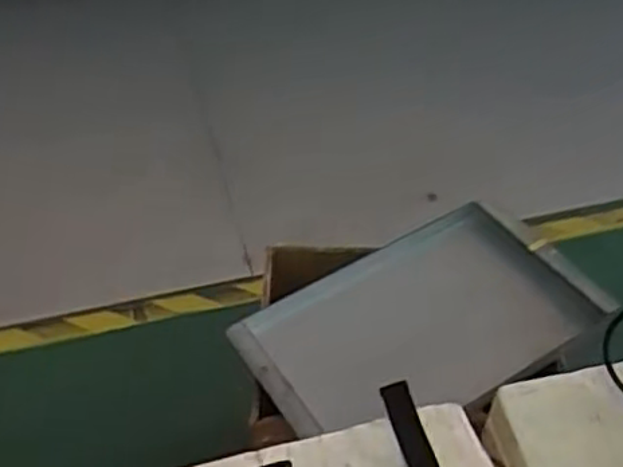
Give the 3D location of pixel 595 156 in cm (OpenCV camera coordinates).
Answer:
(55.1, -15.0, 151.3)

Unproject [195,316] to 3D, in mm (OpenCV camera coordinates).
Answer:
(-194, 138, 1295)

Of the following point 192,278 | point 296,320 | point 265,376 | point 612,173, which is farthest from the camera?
point 612,173

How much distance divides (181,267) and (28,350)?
0.283 meters

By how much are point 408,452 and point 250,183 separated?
60.7cm

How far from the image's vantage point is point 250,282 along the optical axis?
1345 mm

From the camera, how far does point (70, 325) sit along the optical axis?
1255 millimetres

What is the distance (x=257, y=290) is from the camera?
4.402ft

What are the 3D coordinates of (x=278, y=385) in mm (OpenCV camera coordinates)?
(-34, 156, 794)

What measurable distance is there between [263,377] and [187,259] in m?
0.564

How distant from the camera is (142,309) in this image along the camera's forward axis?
1.277m

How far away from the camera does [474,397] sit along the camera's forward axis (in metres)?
0.788

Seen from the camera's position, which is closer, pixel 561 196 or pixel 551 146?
pixel 551 146

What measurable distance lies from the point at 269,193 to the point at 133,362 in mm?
374

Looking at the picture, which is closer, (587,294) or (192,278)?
(587,294)

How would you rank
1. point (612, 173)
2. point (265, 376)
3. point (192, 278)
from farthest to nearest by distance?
point (612, 173) → point (192, 278) → point (265, 376)

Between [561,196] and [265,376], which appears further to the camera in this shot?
[561,196]

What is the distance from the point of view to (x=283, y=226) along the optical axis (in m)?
1.264

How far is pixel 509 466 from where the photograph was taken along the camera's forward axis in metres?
0.647

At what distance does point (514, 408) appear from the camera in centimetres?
65.4

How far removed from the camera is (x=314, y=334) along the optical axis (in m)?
0.894

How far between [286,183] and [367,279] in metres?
0.298

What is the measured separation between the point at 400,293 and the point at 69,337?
0.614 meters
